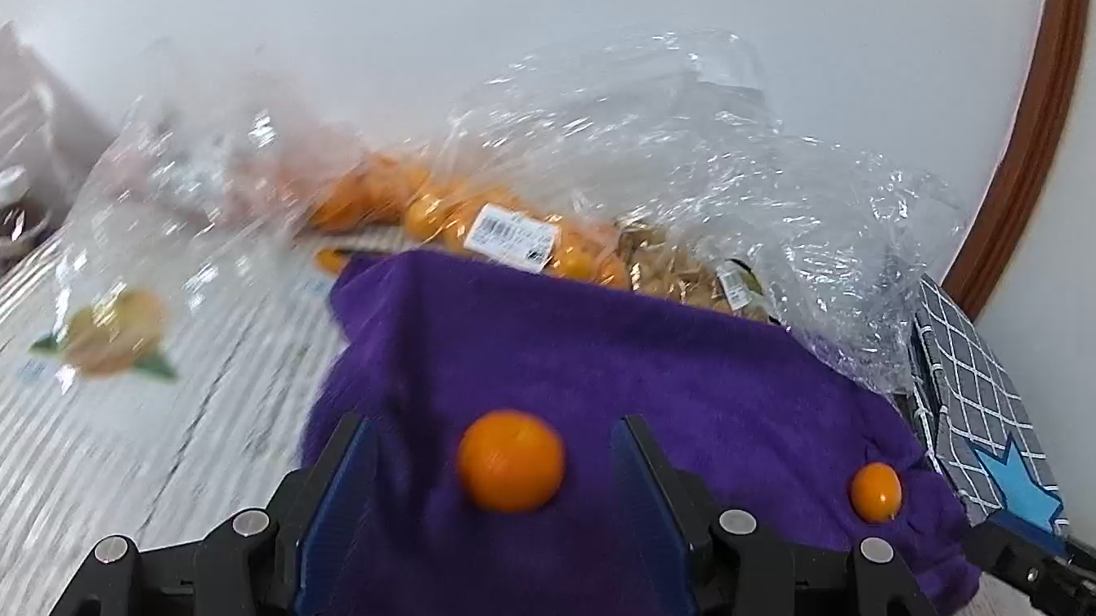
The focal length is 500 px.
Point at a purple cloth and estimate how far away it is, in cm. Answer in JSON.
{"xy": [458, 608], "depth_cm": 14.3}
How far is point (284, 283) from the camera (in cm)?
27.3
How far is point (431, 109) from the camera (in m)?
0.391
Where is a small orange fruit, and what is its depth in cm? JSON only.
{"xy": [508, 453], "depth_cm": 17.5}
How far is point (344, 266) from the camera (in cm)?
30.4
